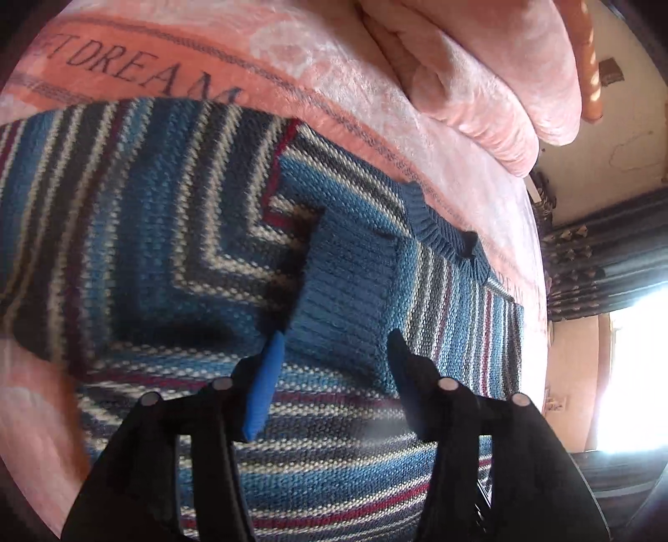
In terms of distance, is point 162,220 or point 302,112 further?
point 302,112

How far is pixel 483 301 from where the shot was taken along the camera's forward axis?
0.893 feet

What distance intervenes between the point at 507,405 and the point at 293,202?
5.95 inches

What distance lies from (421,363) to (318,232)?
0.319ft

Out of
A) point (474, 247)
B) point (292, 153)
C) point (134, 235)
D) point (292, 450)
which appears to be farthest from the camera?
point (474, 247)

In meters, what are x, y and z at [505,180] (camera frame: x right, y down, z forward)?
(0.456, -0.251, 0.544)

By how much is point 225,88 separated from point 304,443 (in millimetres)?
254

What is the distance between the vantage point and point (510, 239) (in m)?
0.44

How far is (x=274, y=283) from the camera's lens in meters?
0.14

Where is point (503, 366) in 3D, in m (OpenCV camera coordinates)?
(0.237, 0.130, 0.288)

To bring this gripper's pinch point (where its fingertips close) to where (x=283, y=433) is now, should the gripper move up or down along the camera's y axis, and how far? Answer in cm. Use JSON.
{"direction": "down", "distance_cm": 5.6}

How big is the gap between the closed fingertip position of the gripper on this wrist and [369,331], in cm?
4.2

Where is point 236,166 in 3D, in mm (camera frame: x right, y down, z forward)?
(-58, -63, 135)

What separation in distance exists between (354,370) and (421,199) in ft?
0.57

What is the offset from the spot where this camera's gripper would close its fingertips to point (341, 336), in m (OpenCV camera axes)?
(0.004, 0.003, 0.023)

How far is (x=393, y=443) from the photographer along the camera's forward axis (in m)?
0.17

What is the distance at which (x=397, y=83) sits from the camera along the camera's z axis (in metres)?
0.30

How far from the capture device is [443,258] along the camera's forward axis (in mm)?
232

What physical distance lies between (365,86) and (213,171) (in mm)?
237

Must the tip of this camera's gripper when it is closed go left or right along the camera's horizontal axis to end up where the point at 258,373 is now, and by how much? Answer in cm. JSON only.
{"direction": "left", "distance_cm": 2.7}

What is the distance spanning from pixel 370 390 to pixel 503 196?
549 millimetres

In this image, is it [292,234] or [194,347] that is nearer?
[194,347]

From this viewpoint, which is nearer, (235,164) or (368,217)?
(235,164)

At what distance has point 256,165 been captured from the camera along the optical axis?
143mm

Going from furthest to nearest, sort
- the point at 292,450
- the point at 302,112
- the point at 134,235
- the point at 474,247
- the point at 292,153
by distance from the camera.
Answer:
the point at 474,247
the point at 302,112
the point at 292,153
the point at 292,450
the point at 134,235

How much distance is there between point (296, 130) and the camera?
156 millimetres

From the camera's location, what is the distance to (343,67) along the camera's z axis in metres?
0.24
